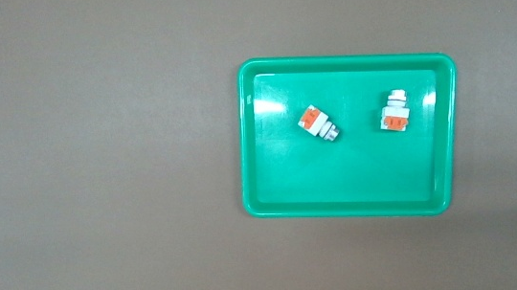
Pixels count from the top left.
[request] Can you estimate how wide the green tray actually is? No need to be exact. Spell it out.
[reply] Thirty-three centimetres.
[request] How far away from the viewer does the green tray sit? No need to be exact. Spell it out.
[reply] Sixty-two centimetres.
